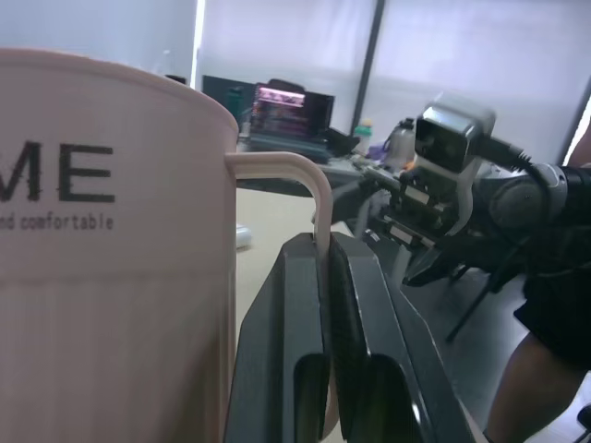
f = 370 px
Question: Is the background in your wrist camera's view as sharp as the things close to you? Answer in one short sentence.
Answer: No, the background looks softer and blurrier than the nearby things.

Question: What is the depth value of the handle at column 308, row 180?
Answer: approximately 9.8 cm

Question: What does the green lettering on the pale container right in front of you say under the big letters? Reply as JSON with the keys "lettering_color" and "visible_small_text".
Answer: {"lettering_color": "dark grey or black, not green", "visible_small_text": "nd comfortable"}

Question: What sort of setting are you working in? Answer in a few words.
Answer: An indoor room with large windows

